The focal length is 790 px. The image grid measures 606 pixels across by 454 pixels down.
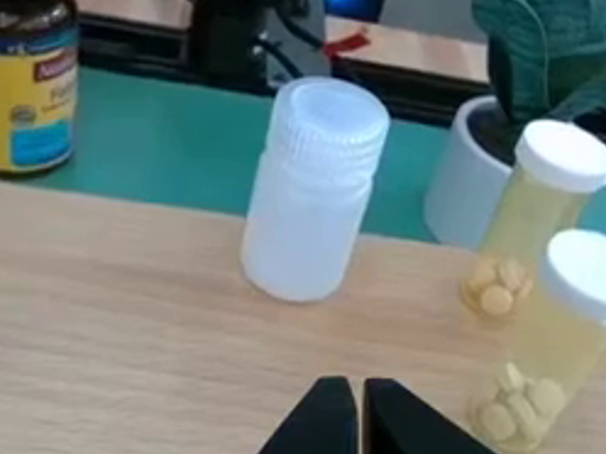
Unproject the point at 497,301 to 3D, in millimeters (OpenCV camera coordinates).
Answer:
(61, 24, 251)

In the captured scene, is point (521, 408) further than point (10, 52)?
No

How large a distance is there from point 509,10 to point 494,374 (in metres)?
0.26

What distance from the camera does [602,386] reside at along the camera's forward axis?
24.1 centimetres

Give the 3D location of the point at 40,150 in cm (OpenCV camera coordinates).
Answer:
(-15.5, -4.5, 47.4)

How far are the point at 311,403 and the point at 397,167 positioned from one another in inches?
18.91

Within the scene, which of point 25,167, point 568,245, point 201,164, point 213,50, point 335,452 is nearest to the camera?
point 335,452

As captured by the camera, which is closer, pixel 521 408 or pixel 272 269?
pixel 521 408

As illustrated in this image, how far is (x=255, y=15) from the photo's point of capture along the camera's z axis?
575 millimetres

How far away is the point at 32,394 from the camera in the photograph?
19.7 centimetres

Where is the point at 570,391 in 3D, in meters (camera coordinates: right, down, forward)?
(0.069, 0.042, 0.203)

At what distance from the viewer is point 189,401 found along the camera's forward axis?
20.6 cm

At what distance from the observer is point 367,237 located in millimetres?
274

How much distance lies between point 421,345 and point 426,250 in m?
0.05

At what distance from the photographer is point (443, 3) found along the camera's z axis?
2.73 m

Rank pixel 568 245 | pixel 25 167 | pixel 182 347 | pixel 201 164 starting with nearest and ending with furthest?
pixel 568 245 → pixel 182 347 → pixel 25 167 → pixel 201 164

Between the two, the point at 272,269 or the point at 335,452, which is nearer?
the point at 335,452

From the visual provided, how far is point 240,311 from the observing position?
236mm

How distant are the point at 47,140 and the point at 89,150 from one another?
4.0 centimetres

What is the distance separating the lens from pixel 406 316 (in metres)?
0.25

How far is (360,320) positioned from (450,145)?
0.29 m

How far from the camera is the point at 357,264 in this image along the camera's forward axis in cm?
26.2

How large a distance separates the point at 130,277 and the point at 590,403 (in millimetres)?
142
